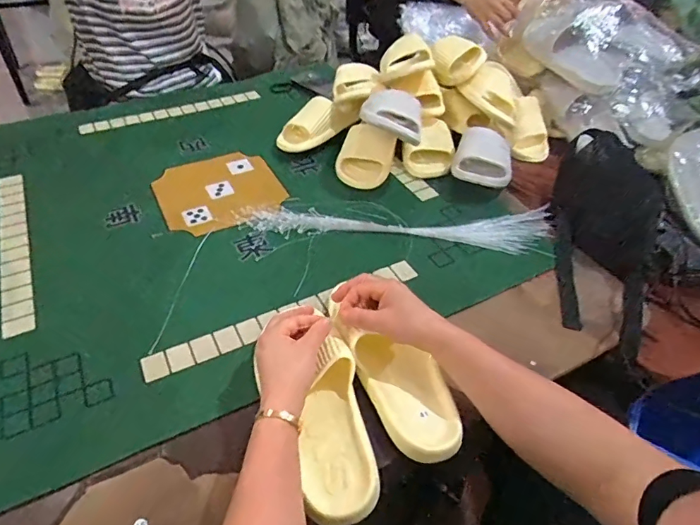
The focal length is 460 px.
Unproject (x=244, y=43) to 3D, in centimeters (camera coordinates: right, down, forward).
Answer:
(-46.2, -96.0, 203.4)

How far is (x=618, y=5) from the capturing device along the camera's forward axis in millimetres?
1050

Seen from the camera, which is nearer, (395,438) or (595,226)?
(395,438)

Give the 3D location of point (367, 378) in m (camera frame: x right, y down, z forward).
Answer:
(0.021, 0.137, 0.549)

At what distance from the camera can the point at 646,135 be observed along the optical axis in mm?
981

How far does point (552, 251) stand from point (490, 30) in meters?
0.623

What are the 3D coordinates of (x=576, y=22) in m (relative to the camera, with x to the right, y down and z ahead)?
(0.504, -0.534, 1.034)

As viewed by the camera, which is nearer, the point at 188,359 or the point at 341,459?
the point at 341,459

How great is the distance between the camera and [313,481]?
465mm

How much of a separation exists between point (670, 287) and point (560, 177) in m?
0.288

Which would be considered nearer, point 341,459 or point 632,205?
point 341,459

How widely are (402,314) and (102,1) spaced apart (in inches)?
40.55

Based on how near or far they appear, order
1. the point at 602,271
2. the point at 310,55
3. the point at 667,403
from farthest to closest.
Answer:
1. the point at 310,55
2. the point at 602,271
3. the point at 667,403

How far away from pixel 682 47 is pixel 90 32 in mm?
1387

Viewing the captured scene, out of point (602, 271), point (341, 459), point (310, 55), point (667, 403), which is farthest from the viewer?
point (310, 55)

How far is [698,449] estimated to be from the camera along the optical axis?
2.094ft

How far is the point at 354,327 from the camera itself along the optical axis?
0.541 metres

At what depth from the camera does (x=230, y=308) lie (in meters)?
0.665

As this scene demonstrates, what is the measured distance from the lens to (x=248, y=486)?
39.9 centimetres

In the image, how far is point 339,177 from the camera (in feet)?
2.943

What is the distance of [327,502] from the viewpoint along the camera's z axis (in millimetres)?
450

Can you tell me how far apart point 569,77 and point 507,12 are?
20.1 cm

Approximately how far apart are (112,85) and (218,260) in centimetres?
73.6
